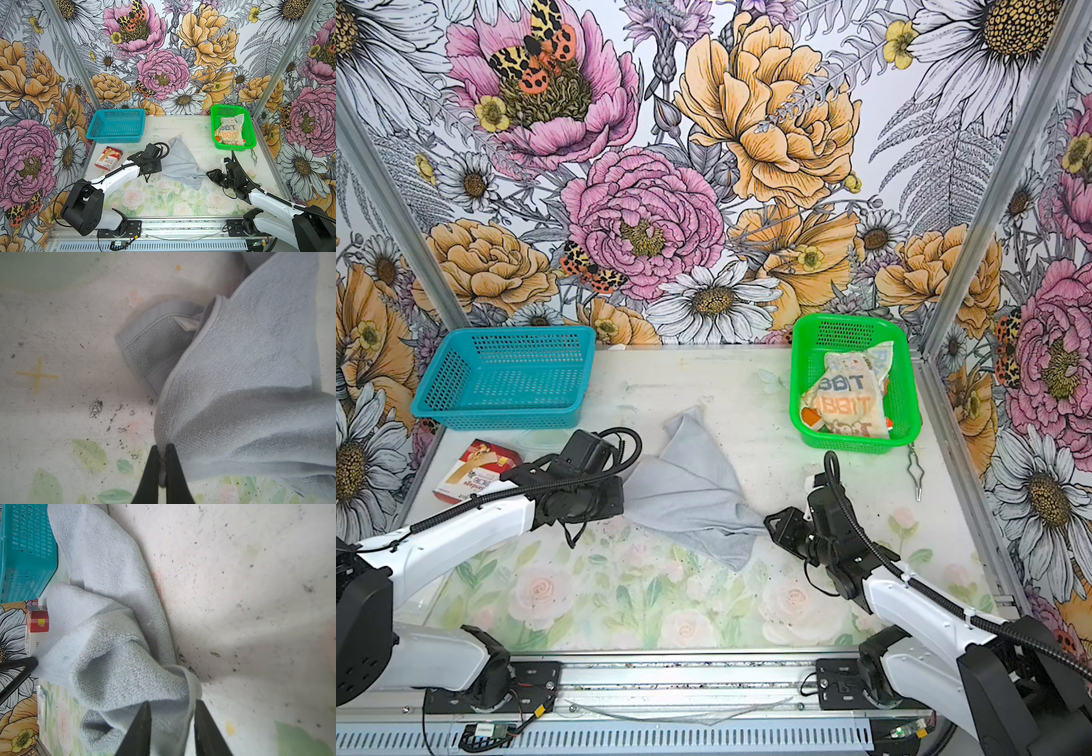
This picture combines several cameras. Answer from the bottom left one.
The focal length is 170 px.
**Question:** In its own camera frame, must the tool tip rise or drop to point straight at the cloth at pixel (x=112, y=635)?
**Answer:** up

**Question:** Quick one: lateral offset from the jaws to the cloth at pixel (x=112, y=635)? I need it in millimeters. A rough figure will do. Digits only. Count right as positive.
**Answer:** -46

